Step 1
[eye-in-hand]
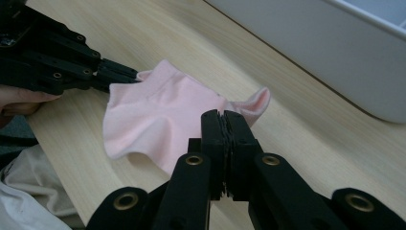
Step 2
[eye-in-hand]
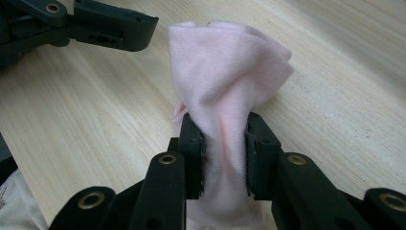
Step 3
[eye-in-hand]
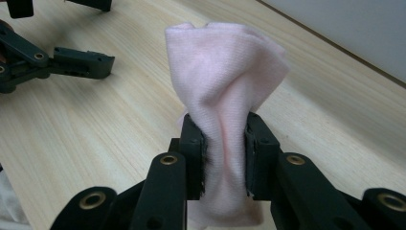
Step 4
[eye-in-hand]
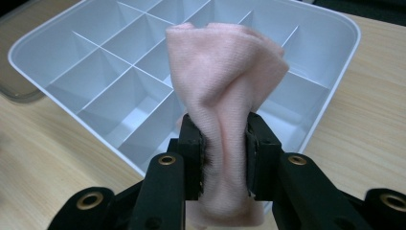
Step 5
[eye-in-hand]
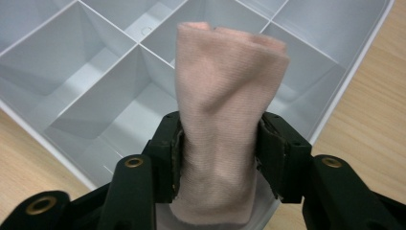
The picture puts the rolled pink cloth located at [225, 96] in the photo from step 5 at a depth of 7.8 centimetres.
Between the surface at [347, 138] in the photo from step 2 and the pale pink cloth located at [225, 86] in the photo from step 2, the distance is 7.3 centimetres.
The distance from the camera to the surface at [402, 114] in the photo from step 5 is 20.5 centimetres.
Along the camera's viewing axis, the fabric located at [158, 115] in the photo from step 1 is 18.0 centimetres out.
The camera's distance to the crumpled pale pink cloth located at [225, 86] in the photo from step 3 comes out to 8.0 centimetres.
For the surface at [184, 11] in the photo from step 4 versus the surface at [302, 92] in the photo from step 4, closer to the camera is the surface at [302, 92] in the photo from step 4.
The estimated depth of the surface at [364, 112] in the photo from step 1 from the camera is 17.5 centimetres.
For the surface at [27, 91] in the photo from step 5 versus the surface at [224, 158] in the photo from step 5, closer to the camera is the surface at [224, 158] in the photo from step 5.
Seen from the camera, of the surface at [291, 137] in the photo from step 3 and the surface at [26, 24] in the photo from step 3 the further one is the surface at [26, 24] in the photo from step 3.
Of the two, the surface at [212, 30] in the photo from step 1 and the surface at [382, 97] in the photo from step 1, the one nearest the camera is the surface at [382, 97] in the photo from step 1.
